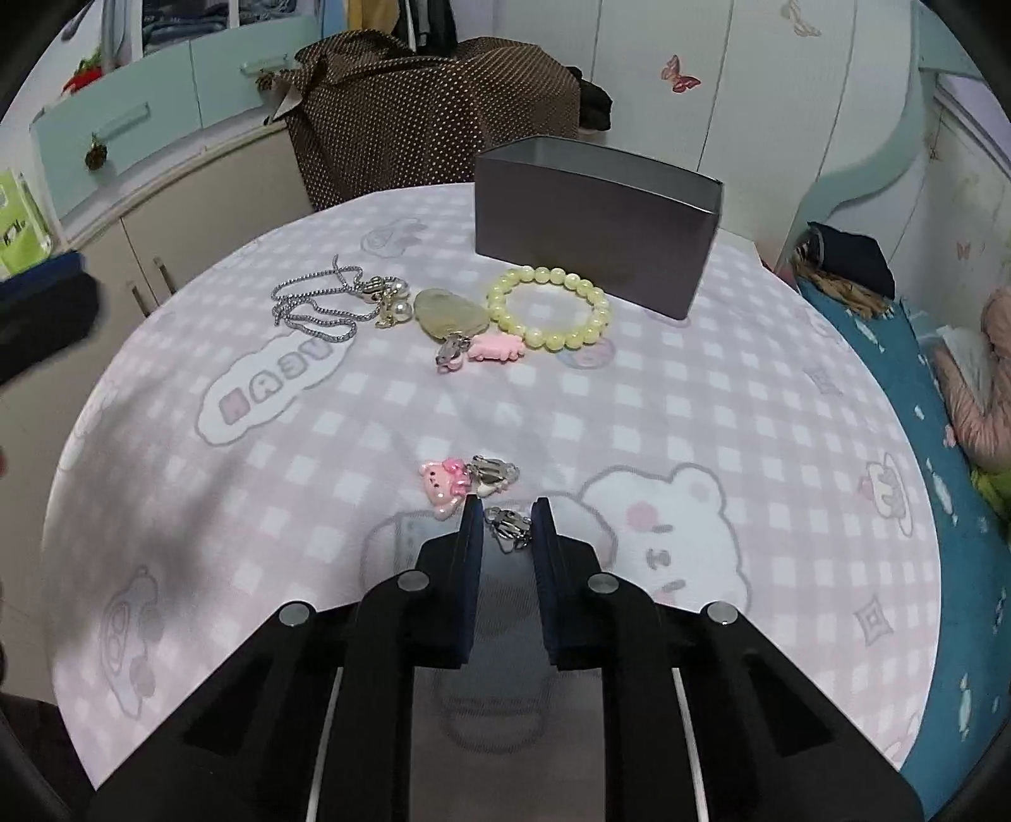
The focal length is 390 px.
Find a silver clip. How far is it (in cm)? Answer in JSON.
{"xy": [510, 526], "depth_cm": 12.9}
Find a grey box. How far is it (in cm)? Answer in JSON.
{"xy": [626, 220], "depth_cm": 18.0}
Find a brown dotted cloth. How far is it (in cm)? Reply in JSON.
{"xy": [380, 118], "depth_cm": 55.9}
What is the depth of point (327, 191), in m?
0.752
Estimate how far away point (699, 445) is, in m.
0.151
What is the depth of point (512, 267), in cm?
23.6
